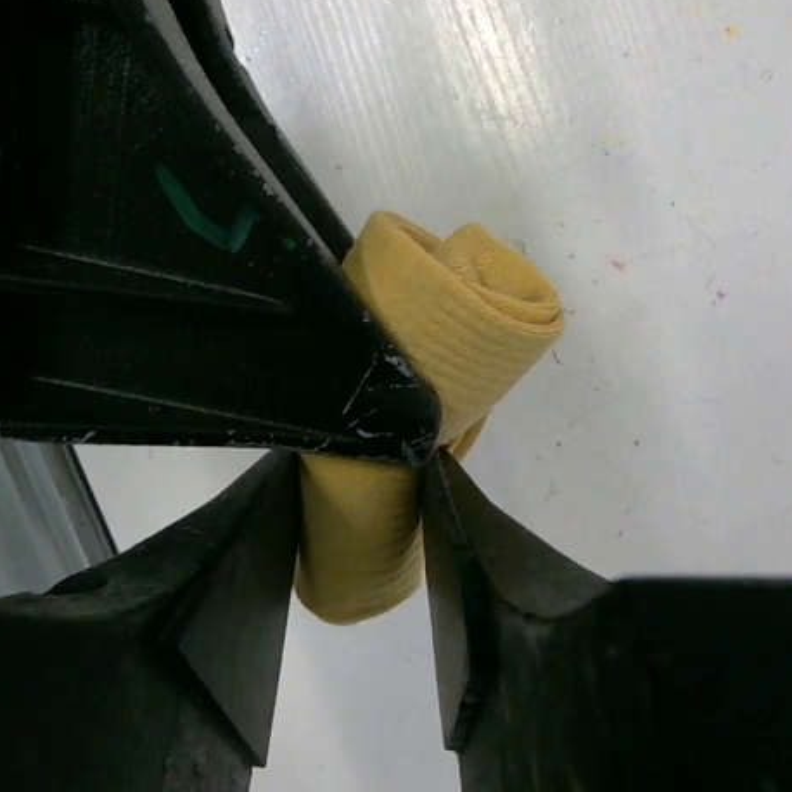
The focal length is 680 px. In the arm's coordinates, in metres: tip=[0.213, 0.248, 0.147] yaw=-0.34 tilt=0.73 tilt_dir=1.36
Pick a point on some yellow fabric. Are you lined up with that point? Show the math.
Yellow fabric: at (471, 312)
Going straight down, the gripper lands at: (359, 457)
Offset right in the image ~ 0.024 m
Offset up in the image ~ 0.034 m
Image right, in the arm's axes = (cos(yaw), sin(yaw)) = (cos(-0.34), sin(-0.34)) = (0.943, -0.333)
Image up, in the arm's axes = (-sin(yaw), cos(yaw)) = (0.333, 0.943)
Move = offset right * image right + offset up * image up = 0.024 * (0.943, -0.333) + 0.034 * (0.333, 0.943) = (0.034, 0.024) m
New position = tip + move = (0.213, 0.248) + (0.034, 0.024) = (0.247, 0.272) m
Length of the move = sqrt(0.034**2 + 0.024**2) = 0.042 m
Lined up (within 0.02 m)? 0.042 >= 0.02, so no
